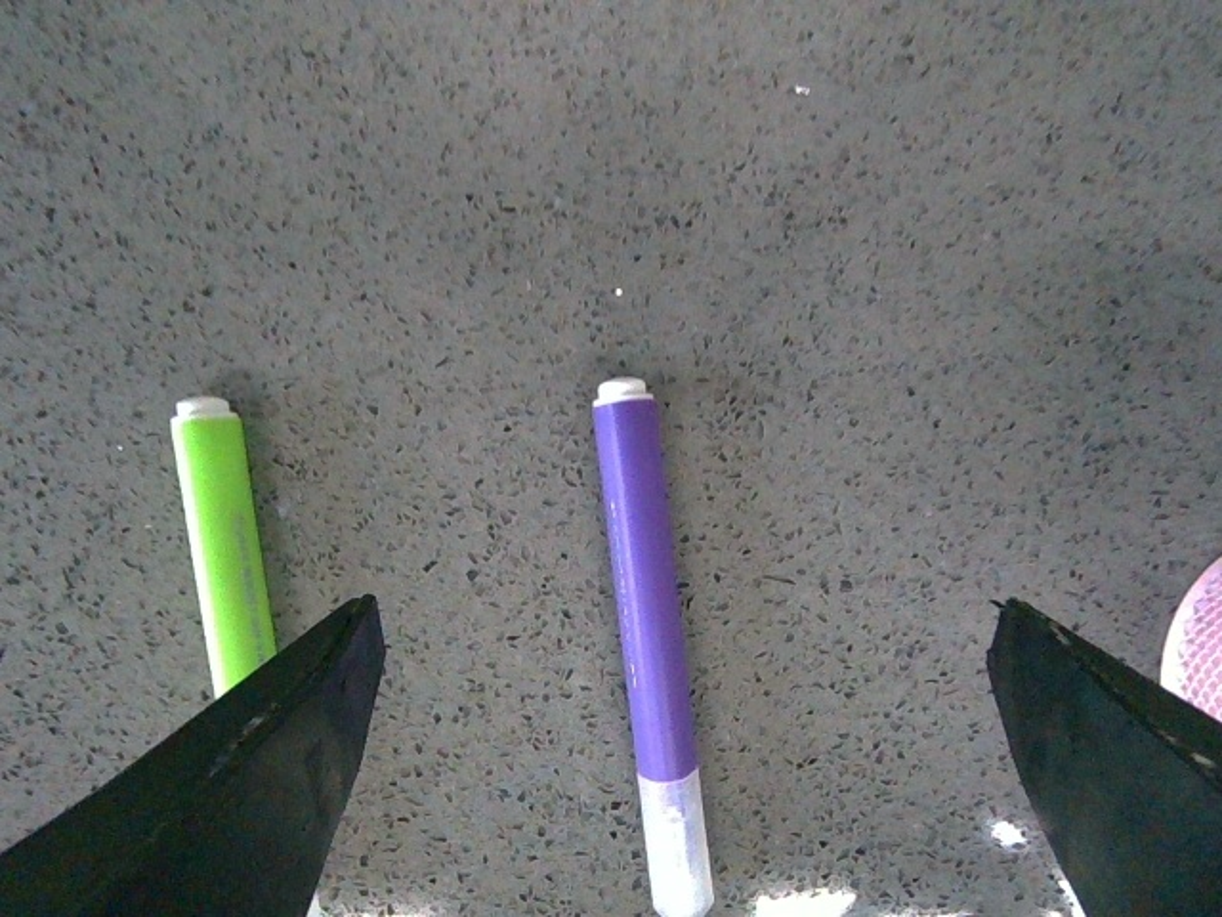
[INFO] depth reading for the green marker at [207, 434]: 7.0in
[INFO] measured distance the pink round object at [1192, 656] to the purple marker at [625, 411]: 6.2in
